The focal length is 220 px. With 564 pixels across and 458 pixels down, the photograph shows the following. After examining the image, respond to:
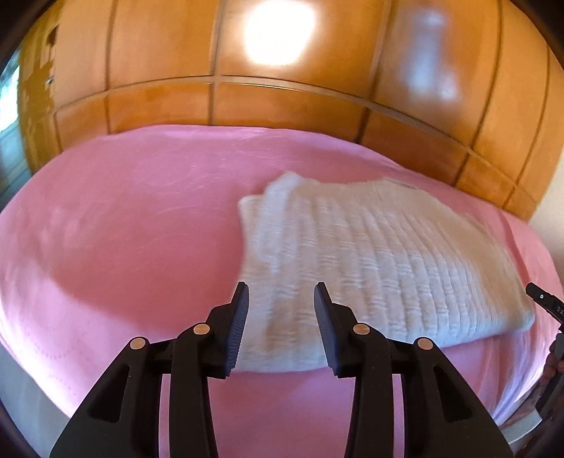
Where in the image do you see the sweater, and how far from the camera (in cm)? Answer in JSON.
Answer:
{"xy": [380, 267], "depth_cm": 17.8}

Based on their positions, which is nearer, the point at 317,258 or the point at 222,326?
the point at 222,326

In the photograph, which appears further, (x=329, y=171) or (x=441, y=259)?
(x=329, y=171)

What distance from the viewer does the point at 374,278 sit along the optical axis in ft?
0.55

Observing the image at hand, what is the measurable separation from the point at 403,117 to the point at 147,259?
2.151ft

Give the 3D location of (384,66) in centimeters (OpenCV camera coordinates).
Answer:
(26.1, -43.5, 38.0)

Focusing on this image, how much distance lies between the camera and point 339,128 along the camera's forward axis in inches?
20.38

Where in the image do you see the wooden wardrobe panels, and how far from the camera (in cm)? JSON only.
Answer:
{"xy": [247, 105], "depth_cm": 48.5}

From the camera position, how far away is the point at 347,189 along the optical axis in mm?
295

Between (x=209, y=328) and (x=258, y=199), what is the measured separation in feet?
0.65

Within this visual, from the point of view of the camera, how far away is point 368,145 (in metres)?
0.54

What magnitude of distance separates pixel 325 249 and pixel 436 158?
61.8 cm

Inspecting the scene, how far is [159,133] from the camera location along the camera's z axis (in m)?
0.42

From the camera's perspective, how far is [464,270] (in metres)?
0.18

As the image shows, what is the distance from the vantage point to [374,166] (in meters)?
0.45

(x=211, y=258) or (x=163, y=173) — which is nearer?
(x=211, y=258)

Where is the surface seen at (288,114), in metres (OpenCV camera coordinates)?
(0.016, -0.318, 0.502)

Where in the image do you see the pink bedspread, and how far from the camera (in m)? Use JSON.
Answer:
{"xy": [123, 246], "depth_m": 0.190}

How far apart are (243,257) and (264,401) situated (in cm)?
13.4

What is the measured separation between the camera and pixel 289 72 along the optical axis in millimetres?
424
